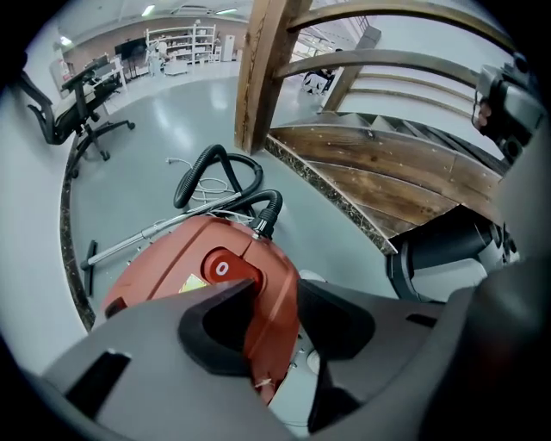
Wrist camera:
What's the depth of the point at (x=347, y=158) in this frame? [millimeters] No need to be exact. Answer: Approximately 558mm.
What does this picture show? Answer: A gripper is held over a red machine with a black hose, on a grey floor beside a wooden staircase, with a chair and shelves in the room beyond.
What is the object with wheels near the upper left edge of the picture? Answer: It is a black office chair.
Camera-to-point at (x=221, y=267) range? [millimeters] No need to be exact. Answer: Approximately 101mm.
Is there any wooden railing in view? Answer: Yes, there is.
